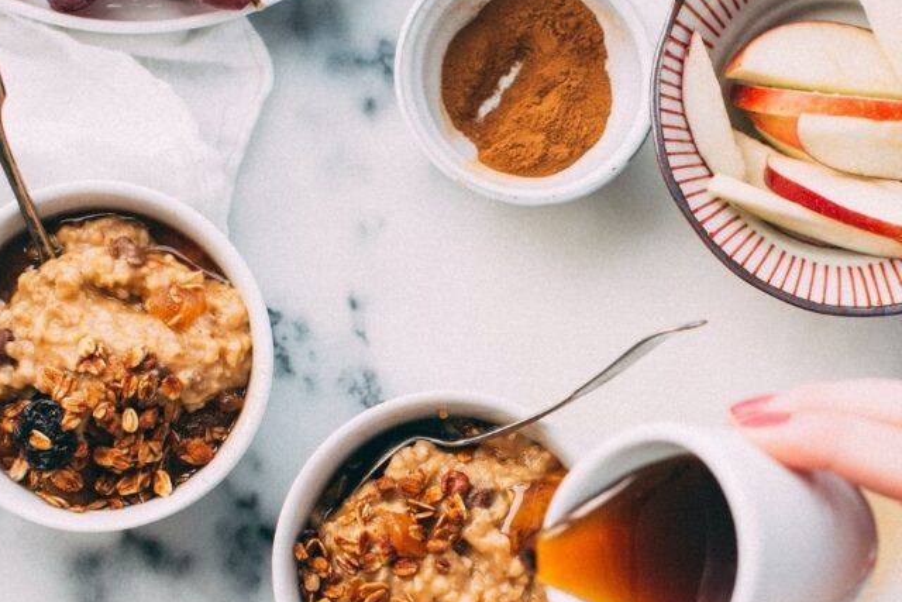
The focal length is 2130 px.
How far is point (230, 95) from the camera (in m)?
0.689
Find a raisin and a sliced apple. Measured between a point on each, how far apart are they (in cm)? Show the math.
Raisin: at (44, 434), depth ~ 61.4 cm
Sliced apple: at (709, 113), depth ~ 64.7 cm
Offset in the image plane ~ 22.0 cm
Depth offset = 64.7 - 61.4 = 3.3 cm
Straight-line distance = sqrt(offset in the image plane**2 + depth offset**2) = sqrt(22.0**2 + 3.3**2) = 22.2 cm
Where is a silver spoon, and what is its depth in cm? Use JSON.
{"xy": [481, 437], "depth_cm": 62.3}
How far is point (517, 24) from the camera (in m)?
0.675
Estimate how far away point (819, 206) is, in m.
0.640
